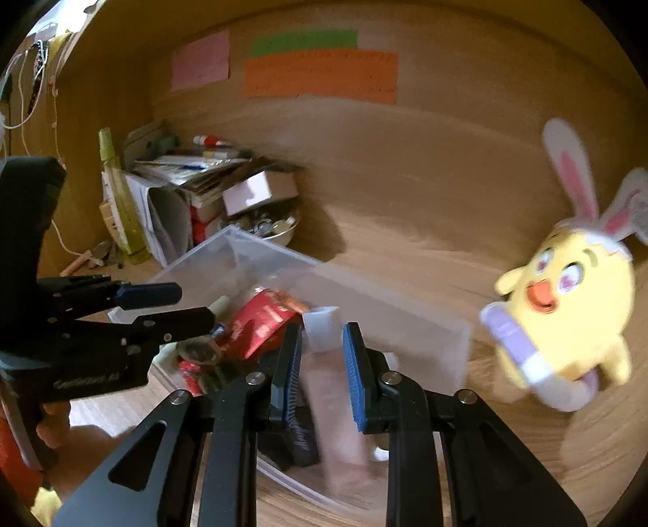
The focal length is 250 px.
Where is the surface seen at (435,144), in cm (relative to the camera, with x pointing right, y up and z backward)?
(12.6, 13.6, -22.7)

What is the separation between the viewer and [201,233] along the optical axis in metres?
0.316

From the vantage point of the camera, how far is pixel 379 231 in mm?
321

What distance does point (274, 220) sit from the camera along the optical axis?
30.9 centimetres

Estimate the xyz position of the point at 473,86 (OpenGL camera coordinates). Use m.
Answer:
(0.158, 0.187, -0.167)

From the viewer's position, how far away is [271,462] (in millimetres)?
141

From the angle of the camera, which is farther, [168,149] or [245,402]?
[168,149]

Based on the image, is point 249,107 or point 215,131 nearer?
point 249,107

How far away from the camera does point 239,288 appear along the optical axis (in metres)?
0.291

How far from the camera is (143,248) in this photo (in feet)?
1.083

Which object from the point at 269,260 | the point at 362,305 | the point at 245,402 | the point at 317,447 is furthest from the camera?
the point at 269,260

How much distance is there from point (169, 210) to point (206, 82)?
224 mm

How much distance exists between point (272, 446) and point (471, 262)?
301 mm

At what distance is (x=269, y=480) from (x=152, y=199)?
311 mm

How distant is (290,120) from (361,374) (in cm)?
30.9

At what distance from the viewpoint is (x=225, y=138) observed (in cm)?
33.5

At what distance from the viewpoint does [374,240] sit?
1.090ft
